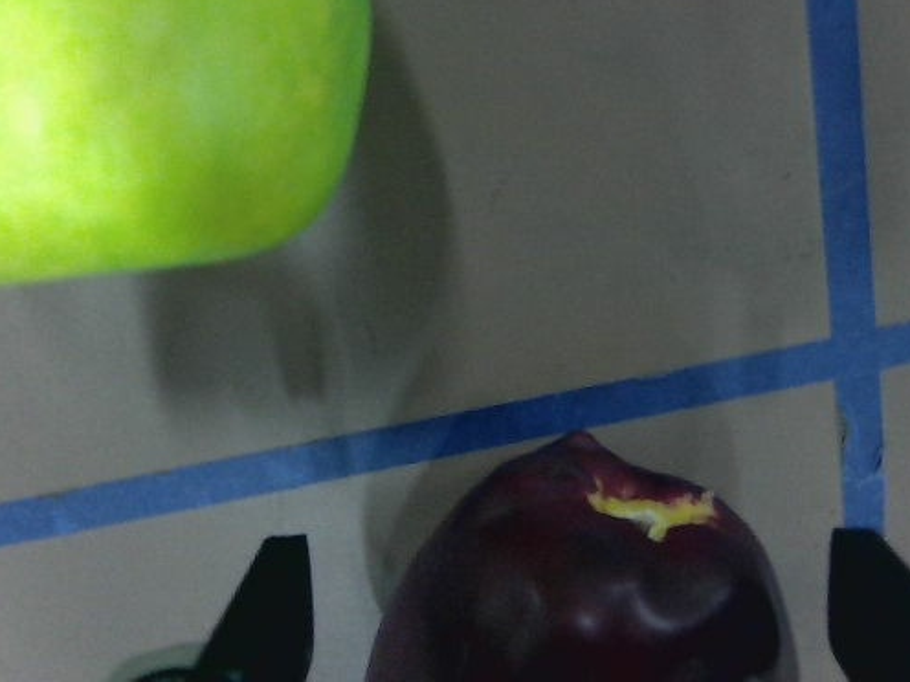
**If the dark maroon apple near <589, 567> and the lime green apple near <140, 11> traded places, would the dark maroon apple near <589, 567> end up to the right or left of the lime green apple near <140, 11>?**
left

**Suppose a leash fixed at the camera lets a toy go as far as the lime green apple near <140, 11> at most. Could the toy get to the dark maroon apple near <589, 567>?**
no

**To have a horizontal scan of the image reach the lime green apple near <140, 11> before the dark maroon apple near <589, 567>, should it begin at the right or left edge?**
left

